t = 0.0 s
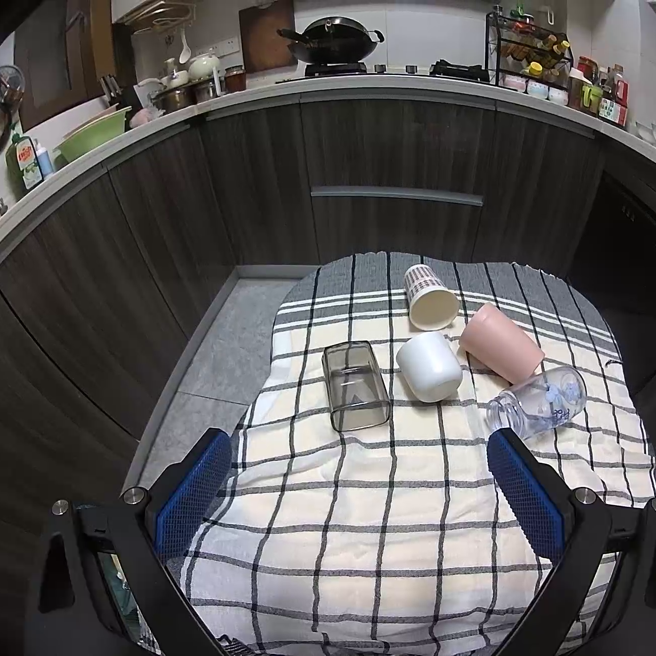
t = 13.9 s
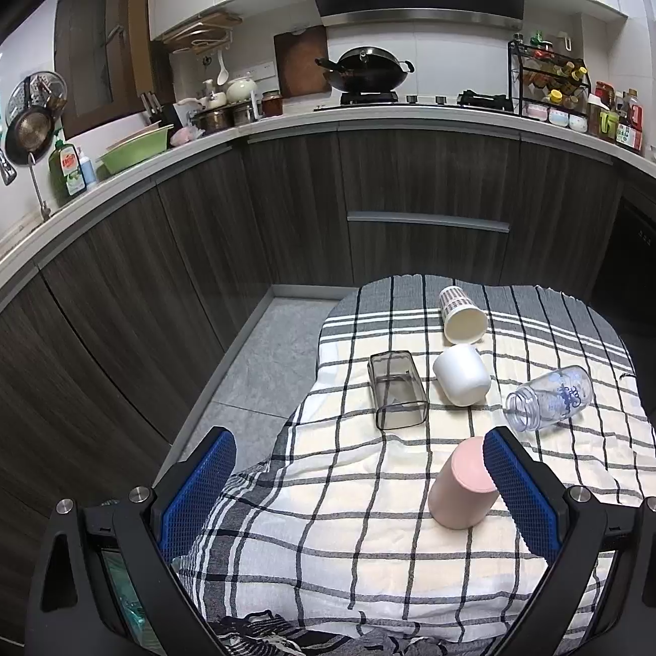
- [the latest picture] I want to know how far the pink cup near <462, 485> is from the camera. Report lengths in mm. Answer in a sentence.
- Measured from the camera, the pink cup near <462, 485> is 231 millimeters away.
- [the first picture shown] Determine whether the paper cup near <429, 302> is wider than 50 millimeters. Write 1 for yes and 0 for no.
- 1
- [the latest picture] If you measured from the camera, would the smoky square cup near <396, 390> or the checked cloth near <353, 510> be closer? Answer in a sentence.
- Of the smoky square cup near <396, 390> and the checked cloth near <353, 510>, the lower depth value goes to the checked cloth.
